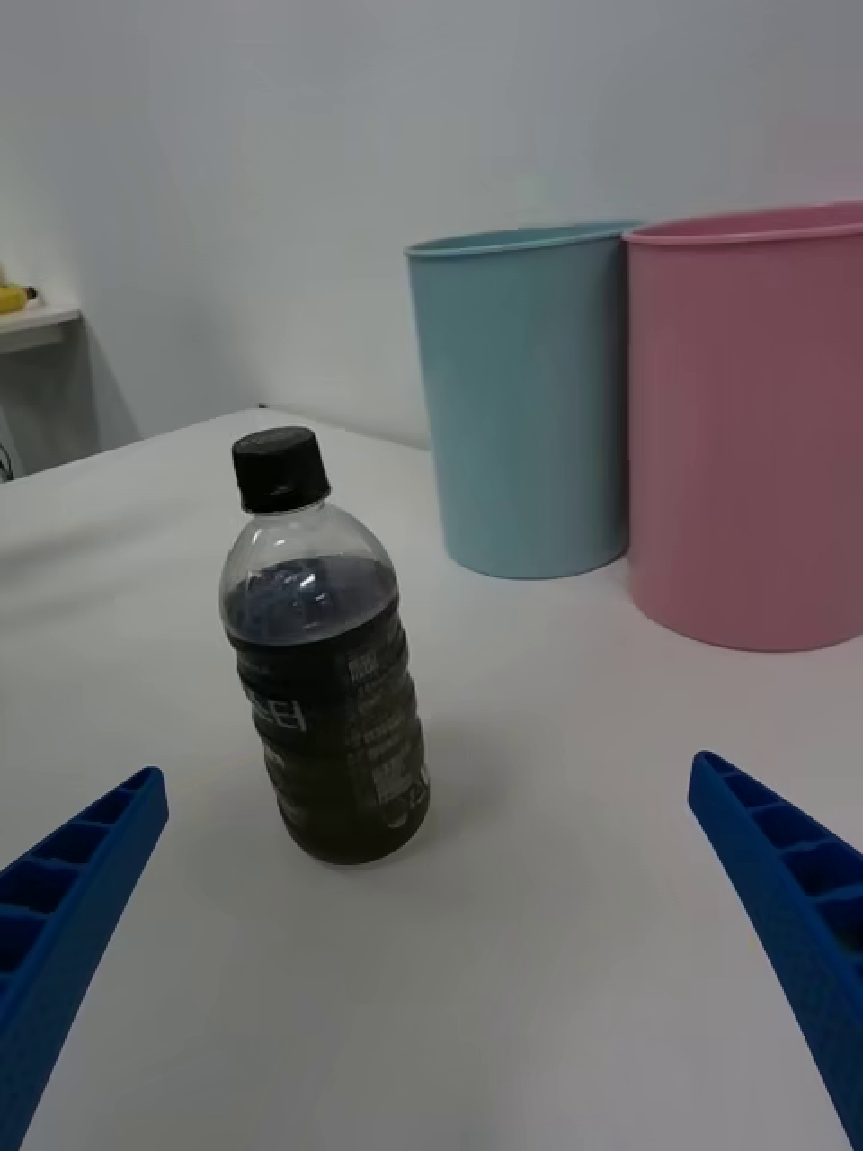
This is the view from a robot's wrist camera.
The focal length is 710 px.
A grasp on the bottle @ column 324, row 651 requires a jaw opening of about 6.4 centimeters.
